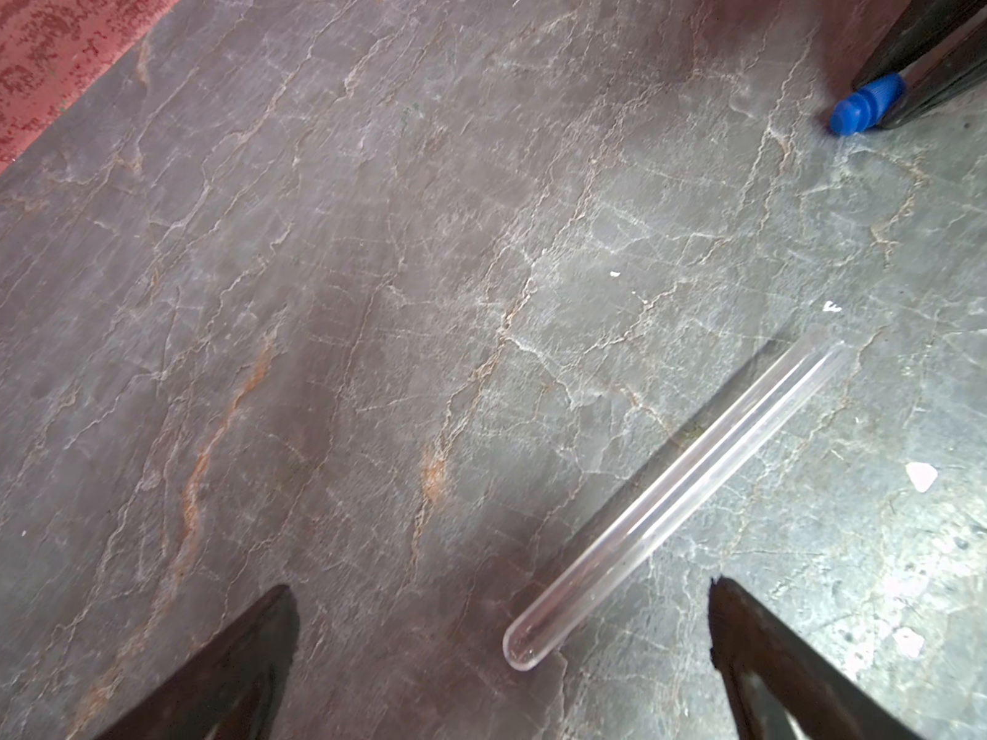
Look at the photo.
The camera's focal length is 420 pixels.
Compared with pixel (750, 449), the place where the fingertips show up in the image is lower.
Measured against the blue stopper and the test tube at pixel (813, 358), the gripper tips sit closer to the test tube.
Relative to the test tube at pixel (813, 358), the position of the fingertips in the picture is lower.
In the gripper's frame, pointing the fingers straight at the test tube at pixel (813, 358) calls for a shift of 11.3 cm to the right and 2.2 cm up.
